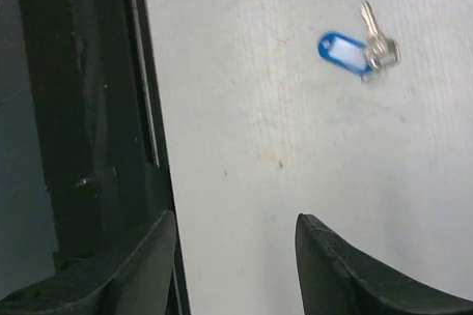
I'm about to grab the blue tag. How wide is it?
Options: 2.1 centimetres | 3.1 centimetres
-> 2.1 centimetres
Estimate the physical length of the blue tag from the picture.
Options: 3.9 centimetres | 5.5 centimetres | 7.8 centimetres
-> 3.9 centimetres
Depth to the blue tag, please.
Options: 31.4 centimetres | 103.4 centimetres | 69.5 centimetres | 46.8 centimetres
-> 31.4 centimetres
